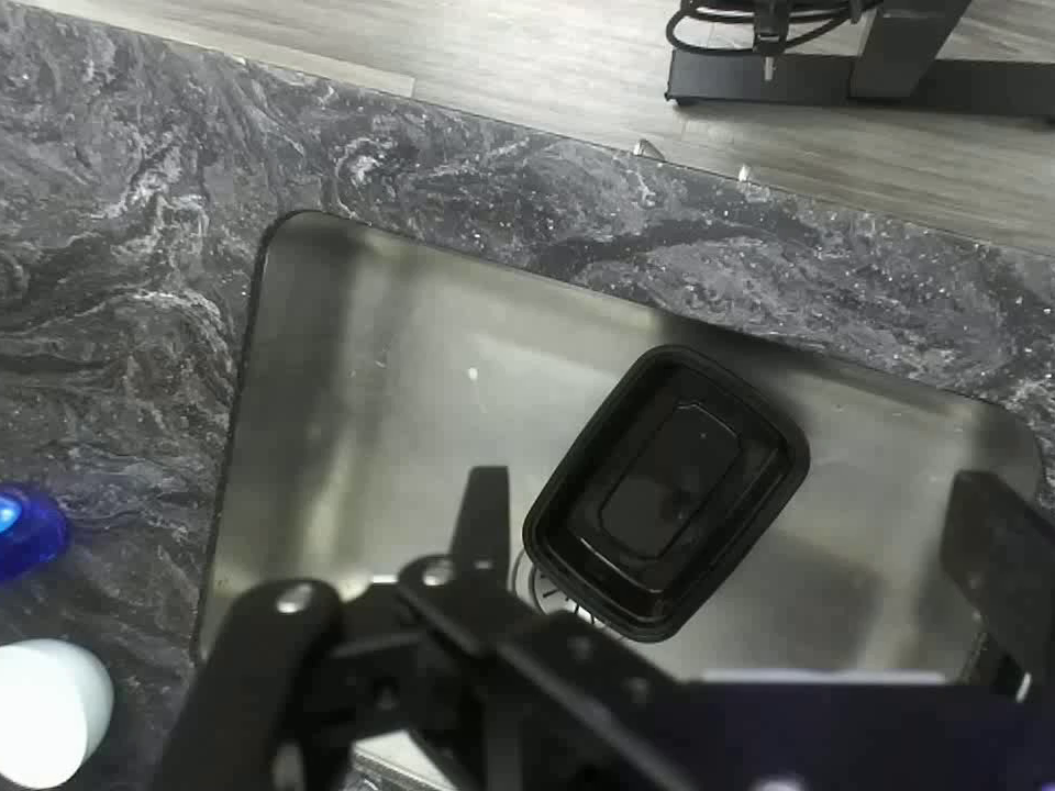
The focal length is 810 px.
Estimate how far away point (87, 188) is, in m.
0.603
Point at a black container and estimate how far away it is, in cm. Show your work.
Position in the image: (673, 482)
Opposite edges: (581, 432), (746, 555)
Size in the image = √((746 − 581)² + (555 − 432)²) = 206 px
Actual size ≈ 16.3 cm
Depth = focal length × actual size / size in the image = 810 × 16.3 / 206 = 64.1 cm
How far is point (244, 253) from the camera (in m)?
0.580
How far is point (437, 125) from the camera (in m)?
0.522
